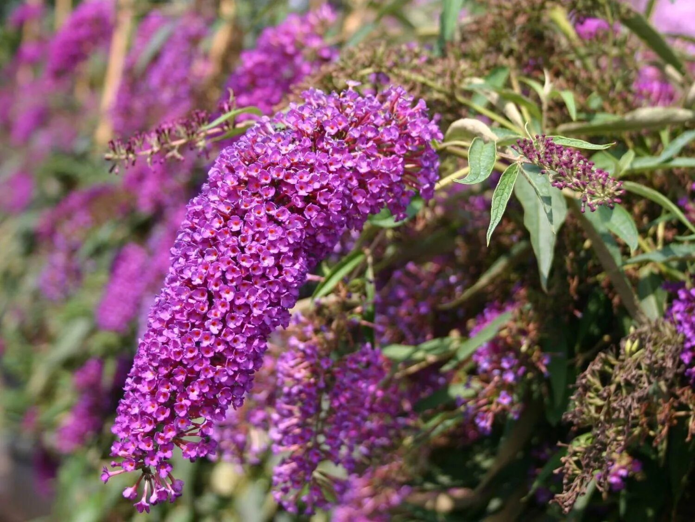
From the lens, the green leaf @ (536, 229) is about 0.47 m away.
